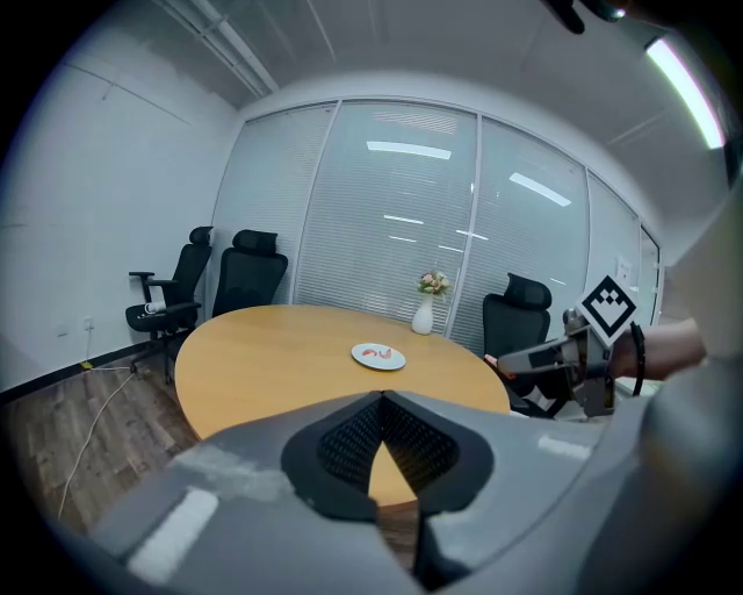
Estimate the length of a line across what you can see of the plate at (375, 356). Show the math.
Actual size ≈ 15.2 cm
Edges: (351, 353), (405, 360)
Size in pixels = √((405 - 351)² + (360 - 353)²) = 54 px
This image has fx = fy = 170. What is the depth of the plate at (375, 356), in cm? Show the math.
Depth = focal length × actual size / size in pixels = 170 × 15.2 / 54 = 47.9 cm
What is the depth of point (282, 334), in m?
0.498
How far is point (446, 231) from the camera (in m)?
0.973
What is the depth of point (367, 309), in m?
1.094
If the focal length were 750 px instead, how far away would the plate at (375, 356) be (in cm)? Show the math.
Depth = focal length × actual size / size in pixels = 750 × 15.2 / 54 = 211.1 cm
